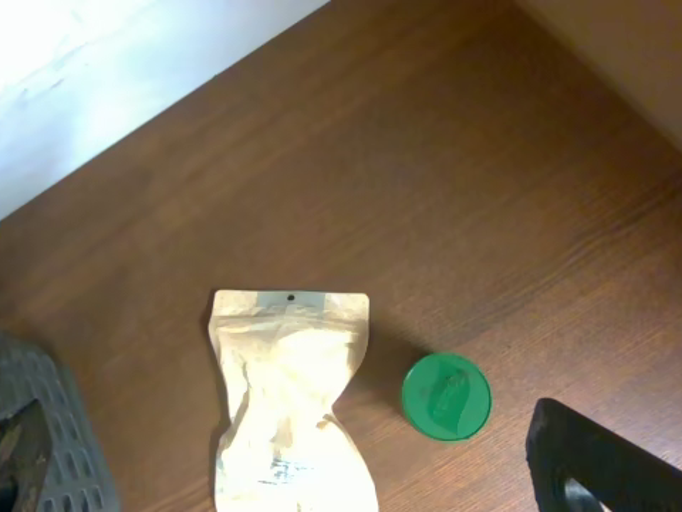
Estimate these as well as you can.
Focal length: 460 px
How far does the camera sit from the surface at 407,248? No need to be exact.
About 0.48 meters.
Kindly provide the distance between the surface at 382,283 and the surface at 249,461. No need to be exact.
Straight line: 0.21 meters.
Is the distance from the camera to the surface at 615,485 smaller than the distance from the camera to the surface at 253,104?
yep
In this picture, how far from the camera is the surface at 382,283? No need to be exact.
0.47 meters.
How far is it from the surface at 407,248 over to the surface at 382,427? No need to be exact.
They're about 0.17 meters apart.
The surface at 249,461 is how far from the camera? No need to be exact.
The depth is 0.41 meters.
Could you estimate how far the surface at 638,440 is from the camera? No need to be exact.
Maybe 0.42 meters.
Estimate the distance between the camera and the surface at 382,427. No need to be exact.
Its depth is about 0.43 meters.
